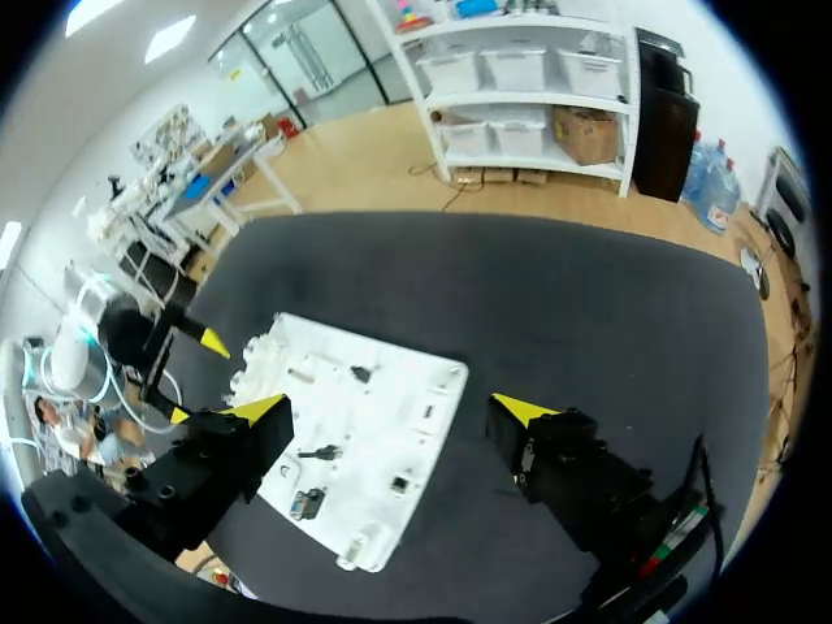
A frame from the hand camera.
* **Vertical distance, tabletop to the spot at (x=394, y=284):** 0 mm.
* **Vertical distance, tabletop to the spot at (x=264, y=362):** 18 mm.
